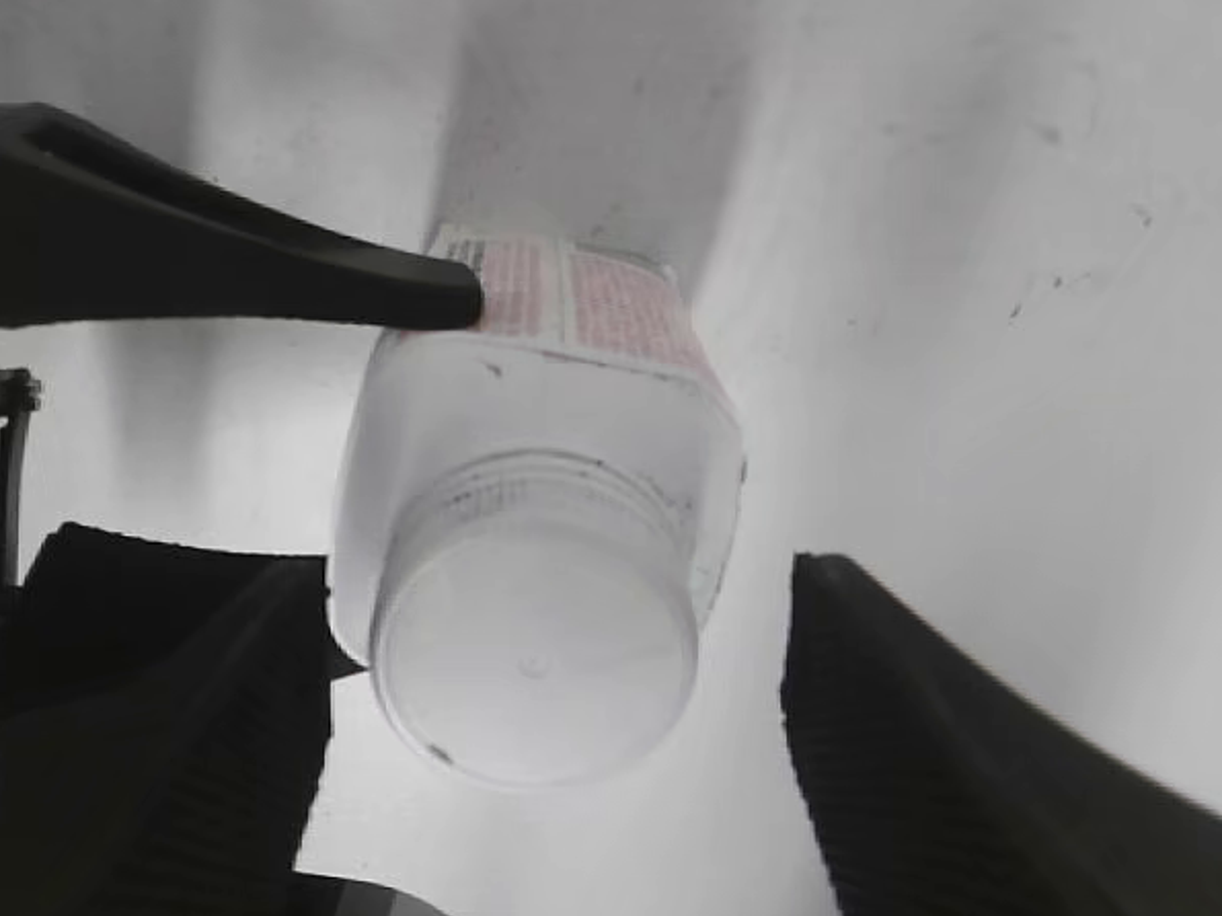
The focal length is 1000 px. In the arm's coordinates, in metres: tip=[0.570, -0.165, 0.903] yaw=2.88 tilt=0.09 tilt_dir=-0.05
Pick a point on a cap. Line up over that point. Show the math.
Cap: pixel (537, 666)
Where the gripper would land: (559, 636)
Offset right in the picture ≈ -0.003 m
Offset up in the picture ≈ -0.002 m
Picture right, in the arm's axes = (cos(yaw), sin(yaw)) = (cos(2.88), sin(2.88)) = (-0.966, 0.259)
Picture up, in the arm's axes = (-sin(yaw), cos(yaw)) = (-0.259, -0.966)
Move = offset right × picture right + offset up × picture up = -0.003 × (-0.966, 0.259) + (-0.002) × (-0.259, -0.966) = (0.003, 0.001) m
Target = tip + move = (0.570, -0.165) + (0.003, 0.001) = (0.573, -0.164) m
Length of the move = √(0.003² + 0.001²) = 0.003 m
Lined up before the move (within 0.02 m)? 0.003 < 0.02, so yes
